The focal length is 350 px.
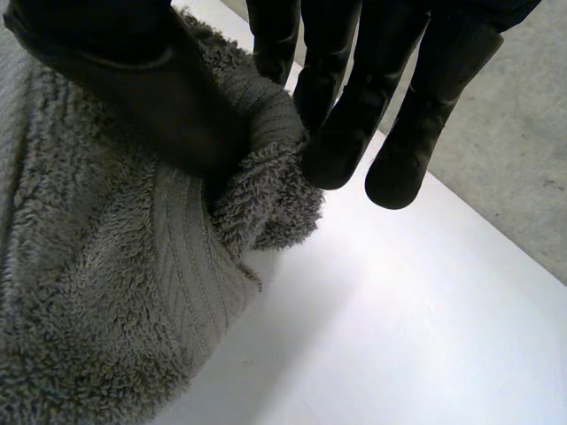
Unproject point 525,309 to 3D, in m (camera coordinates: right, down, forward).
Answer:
(0.321, 0.131, 0.453)

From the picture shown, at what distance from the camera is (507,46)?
536 mm

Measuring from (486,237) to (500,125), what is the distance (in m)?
0.19

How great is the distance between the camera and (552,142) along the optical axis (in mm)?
534

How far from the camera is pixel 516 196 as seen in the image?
579mm

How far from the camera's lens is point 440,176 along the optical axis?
64.1cm

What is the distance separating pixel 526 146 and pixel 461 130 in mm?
101

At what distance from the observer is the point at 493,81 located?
1.827ft

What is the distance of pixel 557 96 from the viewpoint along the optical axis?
517 mm

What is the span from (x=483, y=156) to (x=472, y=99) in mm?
97

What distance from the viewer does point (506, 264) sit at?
20.69 inches

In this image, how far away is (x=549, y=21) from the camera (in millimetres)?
501

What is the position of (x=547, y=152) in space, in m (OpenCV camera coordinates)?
(0.419, -0.089, 0.541)

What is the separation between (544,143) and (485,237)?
0.561 feet

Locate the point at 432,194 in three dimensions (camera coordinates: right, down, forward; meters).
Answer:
(0.255, -0.026, 0.582)

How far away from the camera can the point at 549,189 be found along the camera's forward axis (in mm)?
552
